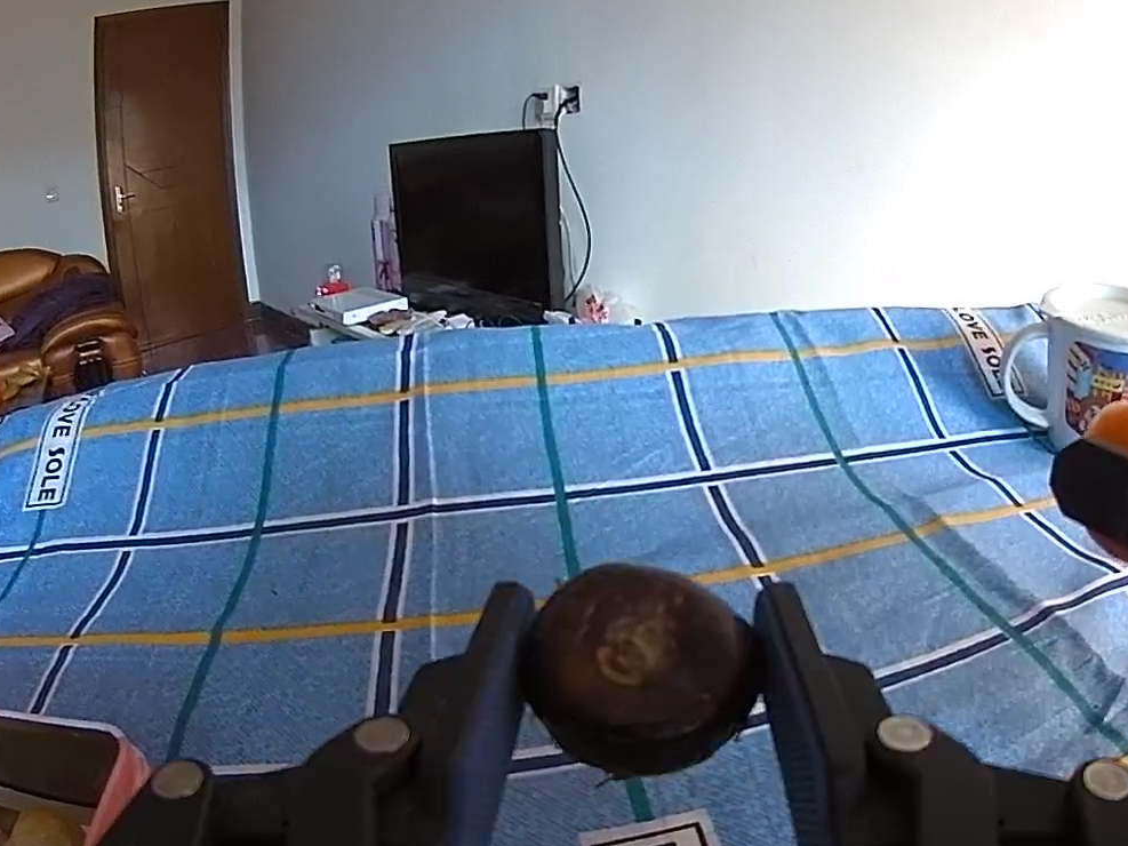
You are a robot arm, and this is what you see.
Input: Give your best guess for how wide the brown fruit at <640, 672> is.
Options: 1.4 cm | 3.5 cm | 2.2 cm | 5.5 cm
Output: 3.5 cm
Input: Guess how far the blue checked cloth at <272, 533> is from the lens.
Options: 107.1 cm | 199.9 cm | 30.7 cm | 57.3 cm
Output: 30.7 cm
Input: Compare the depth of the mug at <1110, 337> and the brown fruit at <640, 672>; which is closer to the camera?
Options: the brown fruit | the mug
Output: the brown fruit
